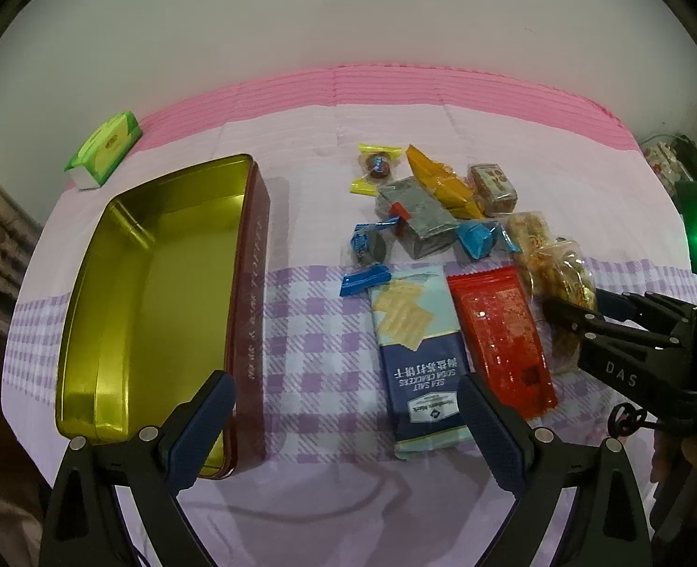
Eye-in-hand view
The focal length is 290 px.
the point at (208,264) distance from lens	24.1 centimetres
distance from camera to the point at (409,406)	16.8 centimetres
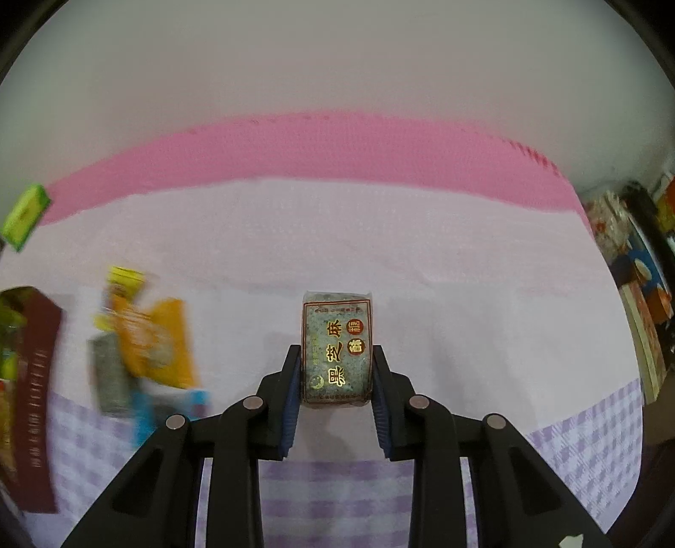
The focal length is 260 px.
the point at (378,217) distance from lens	23.1 centimetres
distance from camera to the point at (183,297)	18.1 centimetres
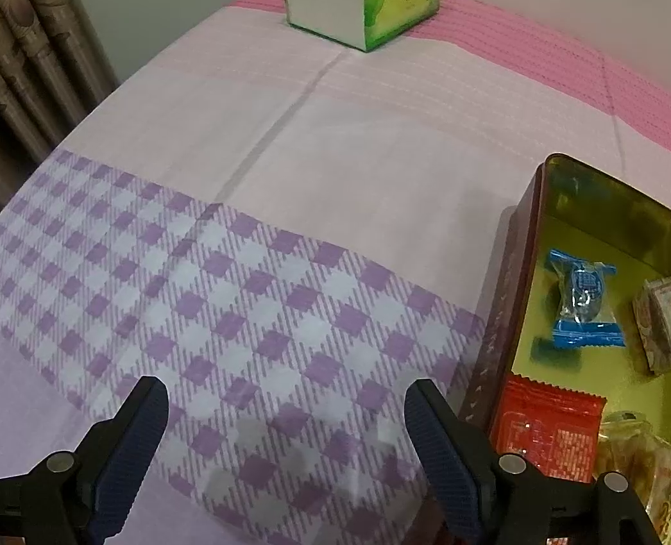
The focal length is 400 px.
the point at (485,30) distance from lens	33.8 centimetres
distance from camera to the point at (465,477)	7.3 centimetres
